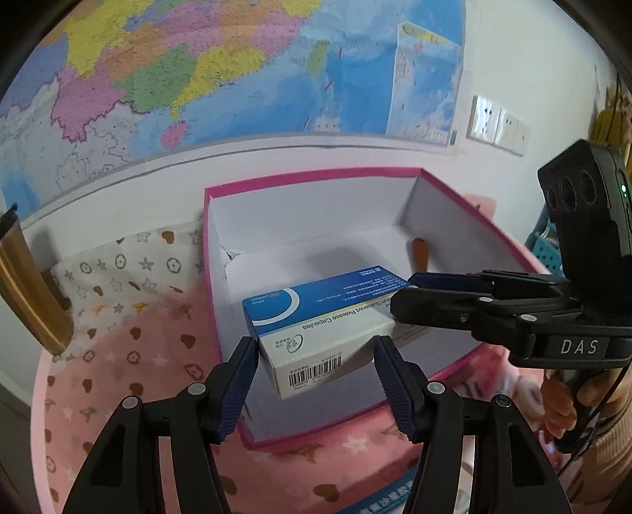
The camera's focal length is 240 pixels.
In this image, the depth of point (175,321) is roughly 0.238 metres.
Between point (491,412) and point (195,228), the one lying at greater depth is point (195,228).
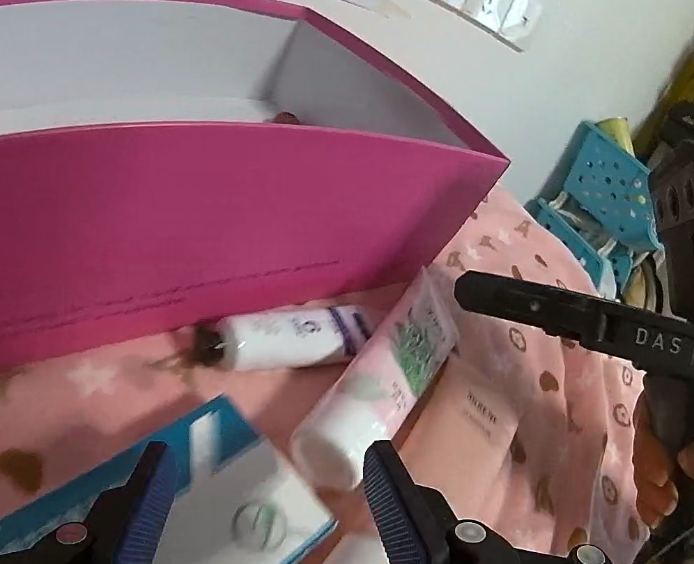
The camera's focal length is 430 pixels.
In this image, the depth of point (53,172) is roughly 0.091 metres.
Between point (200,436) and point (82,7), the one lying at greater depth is point (82,7).
